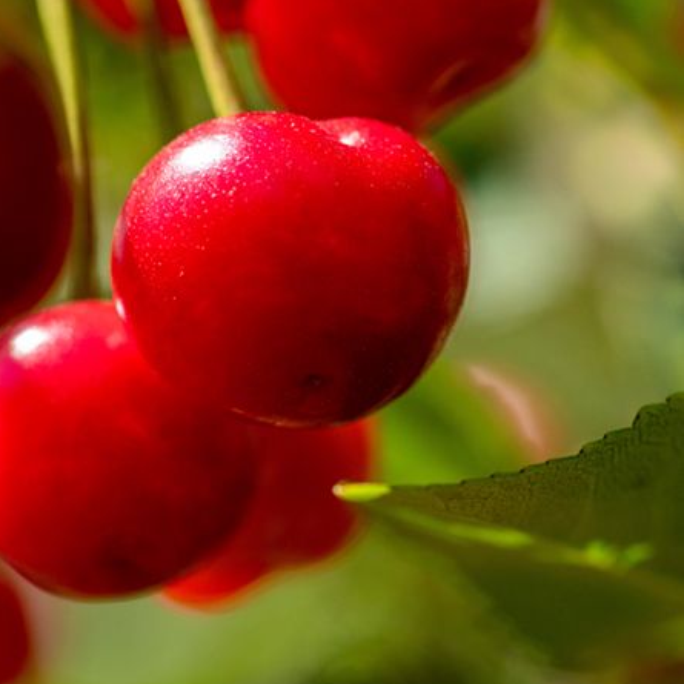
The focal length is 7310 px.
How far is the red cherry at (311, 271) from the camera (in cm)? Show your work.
Edge pixels: (109, 268), (468, 268)
Real size ≈ 2.1 cm
Size in pixels = 468 - 109 = 359 px
Depth = focal length × real size / size in pixels = 7310 × 2.1 / 359 = 42.8 cm
